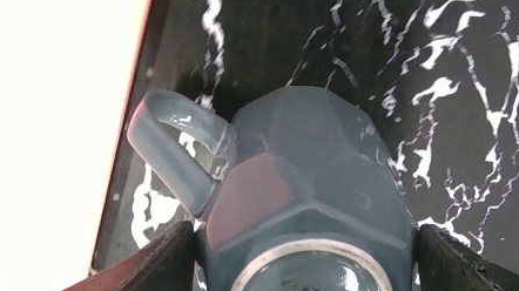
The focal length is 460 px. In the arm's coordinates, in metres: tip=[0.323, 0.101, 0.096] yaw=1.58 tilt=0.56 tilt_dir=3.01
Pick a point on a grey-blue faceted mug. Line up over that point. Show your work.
Grey-blue faceted mug: pixel (308, 237)
Going straight down, the gripper lands at: (306, 230)
Error right in the image ≈ -0.002 m
Error up in the image ≈ 0.012 m
Image right, in the arm's axes = (cos(yaw), sin(yaw)) = (cos(1.58), sin(1.58)) = (-0.009, 1.000)
Image up, in the arm's axes = (-sin(yaw), cos(yaw)) = (-1.000, -0.009)
Move = error right × image right + error up × image up = -0.002 × (-0.009, 1.000) + 0.012 × (-1.000, -0.009) = (-0.012, -0.002) m
New position = tip + move = (0.323, 0.101) + (-0.012, -0.002) = (0.311, 0.099) m
Distance to move = √((-0.012)² + (-0.002)²) = 0.012 m
Lined up to begin with (within 0.02 m)? 0.012 < 0.02, so yes
